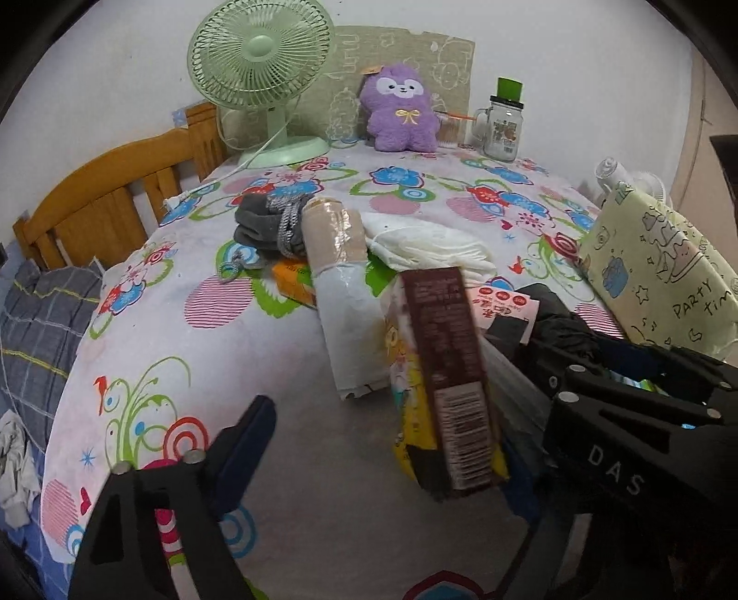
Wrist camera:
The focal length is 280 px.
Which is the more faraway one, the point at <320, 558> or the beige-and-white roll at <336, 259>? Probably the beige-and-white roll at <336, 259>.
Compare the yellow-and-brown cartoon packet at <442, 382> with the point at <231, 353>: which one is closer to the camera? That would be the yellow-and-brown cartoon packet at <442, 382>.
Depth reading at the flowered tablecloth at <193, 332>, in centimetres? Approximately 16.1 cm.
Need the closer of the point at <287, 466> and the point at <450, 555> to the camera. The point at <450, 555>, it seems.
